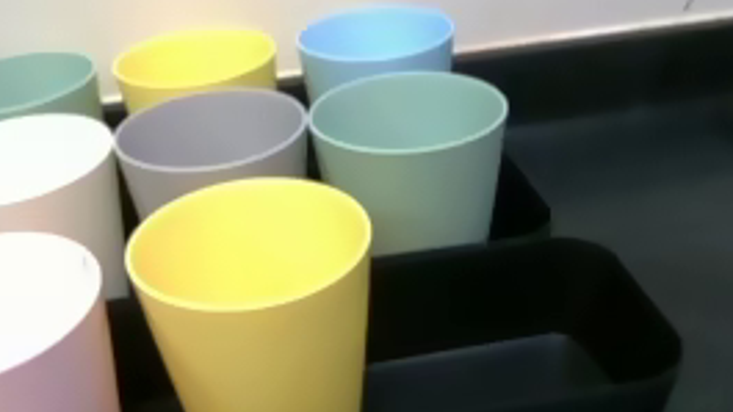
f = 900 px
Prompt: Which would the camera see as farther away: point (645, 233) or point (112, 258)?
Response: Point (645, 233) sits farther back.

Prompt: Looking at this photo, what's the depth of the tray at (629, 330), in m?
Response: Roughly 0.329 m.

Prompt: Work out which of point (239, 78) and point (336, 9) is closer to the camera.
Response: Point (239, 78) is the nearer one.

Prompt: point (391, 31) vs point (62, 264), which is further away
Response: It's point (391, 31).

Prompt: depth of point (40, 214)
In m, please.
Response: I'd estimate 0.330 m.

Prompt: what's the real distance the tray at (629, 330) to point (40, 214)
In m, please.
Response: I get 0.222 m.

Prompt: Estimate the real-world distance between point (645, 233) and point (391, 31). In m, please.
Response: Close to 0.166 m.

